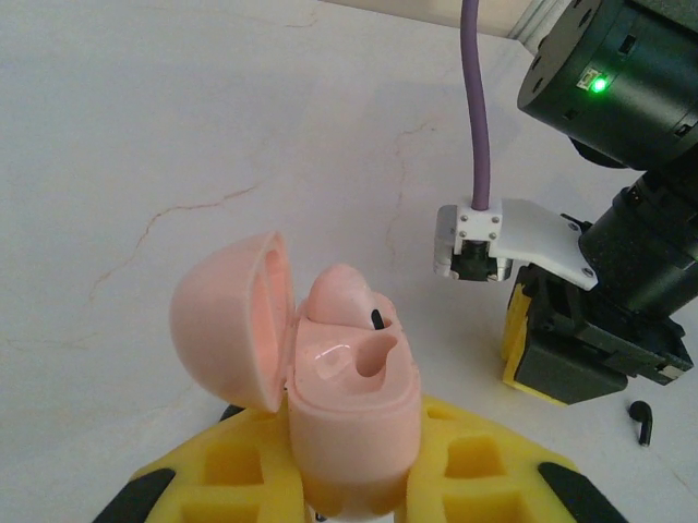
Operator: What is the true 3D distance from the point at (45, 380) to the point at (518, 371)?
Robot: approx. 9.1 inches
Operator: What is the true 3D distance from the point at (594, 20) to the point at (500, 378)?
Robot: approx. 8.4 inches
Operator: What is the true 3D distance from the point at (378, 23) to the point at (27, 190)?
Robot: approx. 18.3 inches
